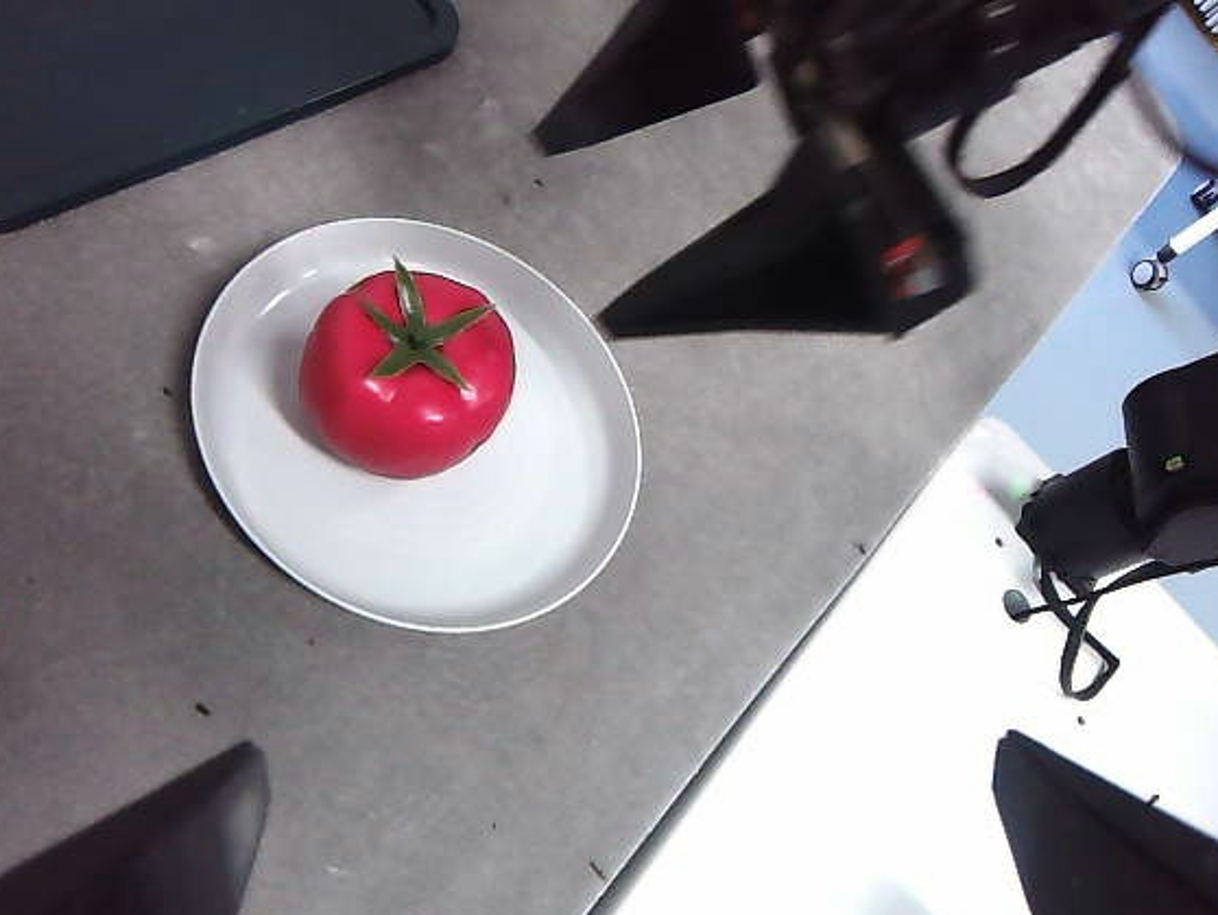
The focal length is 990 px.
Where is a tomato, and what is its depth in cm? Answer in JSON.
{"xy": [407, 376], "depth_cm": 36.6}
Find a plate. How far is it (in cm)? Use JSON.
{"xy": [474, 547], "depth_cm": 41.3}
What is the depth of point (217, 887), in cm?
10.9
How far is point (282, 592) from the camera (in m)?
0.373
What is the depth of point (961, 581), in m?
0.541
